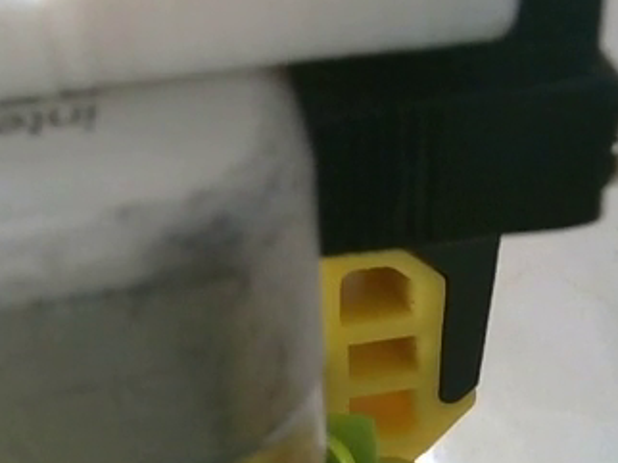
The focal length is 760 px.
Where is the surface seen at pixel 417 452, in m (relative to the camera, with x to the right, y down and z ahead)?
(0.017, 0.036, 0.125)

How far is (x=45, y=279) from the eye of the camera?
3.0 cm

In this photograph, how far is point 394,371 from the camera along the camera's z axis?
11.5cm

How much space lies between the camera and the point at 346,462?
0.267 feet

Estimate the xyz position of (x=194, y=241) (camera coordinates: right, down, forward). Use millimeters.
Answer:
(-5, 0, 31)

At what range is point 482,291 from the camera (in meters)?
0.110

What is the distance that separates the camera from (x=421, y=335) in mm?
111

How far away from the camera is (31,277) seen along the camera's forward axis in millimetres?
30

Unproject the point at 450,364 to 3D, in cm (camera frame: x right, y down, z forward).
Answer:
(2.1, 2.0, 11.5)

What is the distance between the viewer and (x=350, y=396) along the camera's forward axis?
11.5cm

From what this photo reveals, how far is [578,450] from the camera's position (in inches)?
11.86

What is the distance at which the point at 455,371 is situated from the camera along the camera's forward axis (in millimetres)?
116

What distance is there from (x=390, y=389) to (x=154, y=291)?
8.9 centimetres

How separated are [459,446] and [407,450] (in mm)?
217
